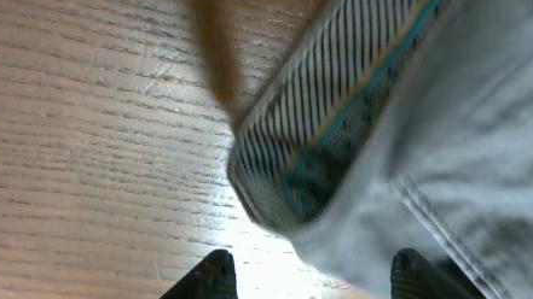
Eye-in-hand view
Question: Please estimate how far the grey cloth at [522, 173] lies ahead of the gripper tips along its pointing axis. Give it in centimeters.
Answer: 4.3

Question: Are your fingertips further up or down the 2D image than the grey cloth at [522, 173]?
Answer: down

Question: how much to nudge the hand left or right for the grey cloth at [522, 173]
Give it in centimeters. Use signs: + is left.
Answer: -7.2

